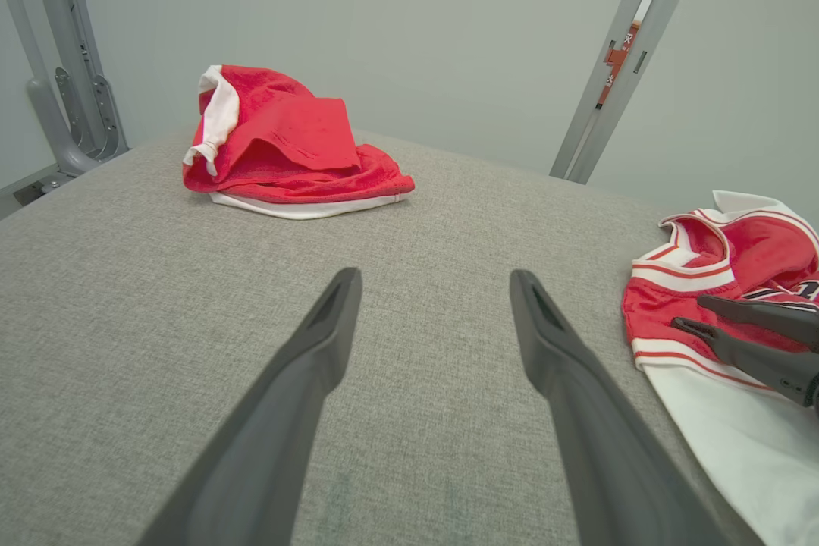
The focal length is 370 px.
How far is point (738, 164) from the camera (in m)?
0.678
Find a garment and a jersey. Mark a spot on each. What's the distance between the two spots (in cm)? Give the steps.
Garment: pixel (274, 154), depth ≈ 28.0 cm
Jersey: pixel (742, 251), depth ≈ 32.8 cm
Difference across the image ≈ 41.1 cm
Depth difference = 32.8 − 28.0 = 4.8 cm
Total distance = √(difference across the image² + depth difference²) = √(41.1² + 4.8²) = 41.4 cm
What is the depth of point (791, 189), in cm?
68.6
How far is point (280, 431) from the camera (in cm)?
6.5
